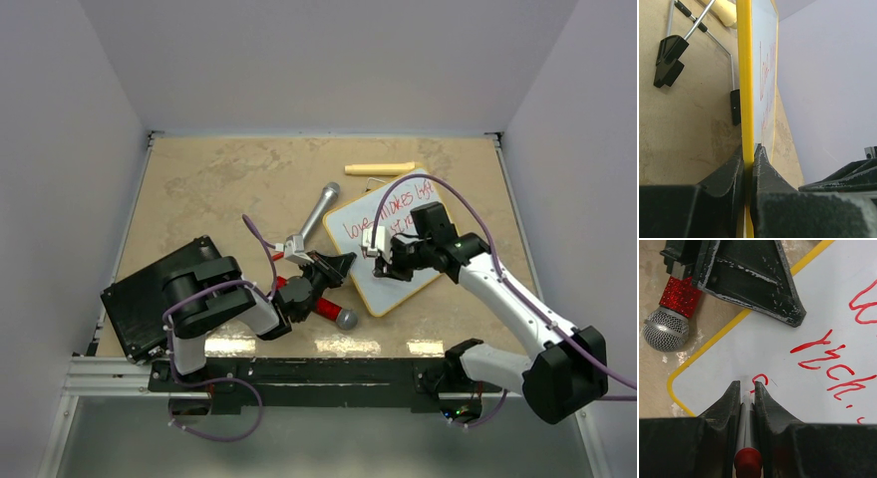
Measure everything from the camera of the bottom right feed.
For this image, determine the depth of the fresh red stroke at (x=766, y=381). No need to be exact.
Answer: 7 in.
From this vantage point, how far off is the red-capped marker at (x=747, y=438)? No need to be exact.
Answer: 3 in.
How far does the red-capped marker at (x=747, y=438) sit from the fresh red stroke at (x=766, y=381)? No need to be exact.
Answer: 4 in.
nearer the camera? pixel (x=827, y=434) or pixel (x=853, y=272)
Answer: Pixel (x=827, y=434).
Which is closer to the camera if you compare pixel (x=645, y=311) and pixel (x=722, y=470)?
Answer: Pixel (x=722, y=470).
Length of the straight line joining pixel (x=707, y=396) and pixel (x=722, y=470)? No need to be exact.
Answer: 5 in.
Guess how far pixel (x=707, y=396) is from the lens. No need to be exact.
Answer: 8 in.
